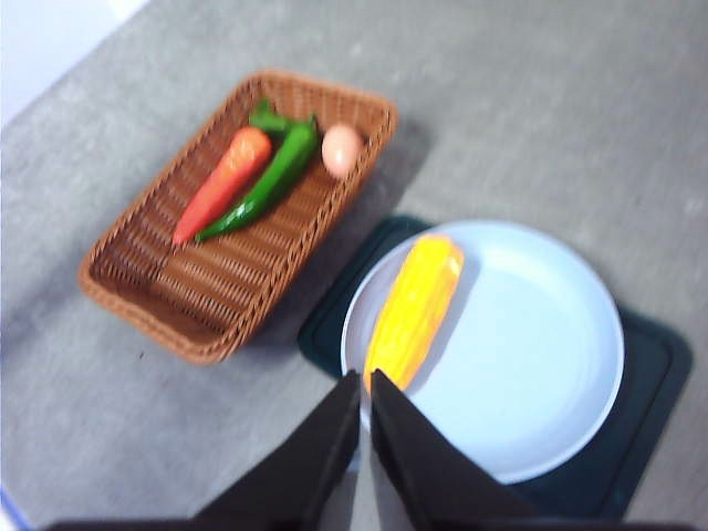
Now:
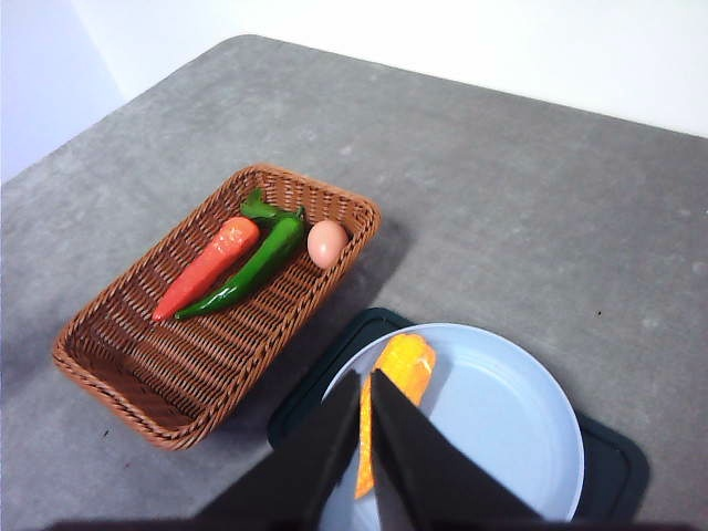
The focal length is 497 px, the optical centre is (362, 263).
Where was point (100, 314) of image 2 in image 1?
[120, 240]
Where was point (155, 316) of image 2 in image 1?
[175, 240]
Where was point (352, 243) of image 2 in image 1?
[368, 148]
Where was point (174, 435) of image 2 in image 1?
[205, 349]
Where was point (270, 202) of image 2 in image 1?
[279, 112]
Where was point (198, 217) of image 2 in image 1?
[206, 135]
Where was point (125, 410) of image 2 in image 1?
[156, 330]
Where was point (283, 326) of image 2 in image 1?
[304, 239]
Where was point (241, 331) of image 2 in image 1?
[263, 248]
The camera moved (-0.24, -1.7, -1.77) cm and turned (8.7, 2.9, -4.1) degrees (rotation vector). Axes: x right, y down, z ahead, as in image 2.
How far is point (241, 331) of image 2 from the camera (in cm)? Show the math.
In image 1: (263, 248)
Lens distortion: small
Without the rotation = (263, 248) rotated by (-8.7, -2.9, 4.1) degrees = (234, 316)
Disparity in y = 316 - 331 = -15 px
Pixels from centre = 316 - 263 = 53 px
Depth = (focal length * move down - pixels from centre * move ahead) / disparity = (497 * (-1.7) - 53 * (-1.77)) / (-15) = (-844.9 - (-93.81)) / (-15) = -751.09 / (-15) = 50.1 cm
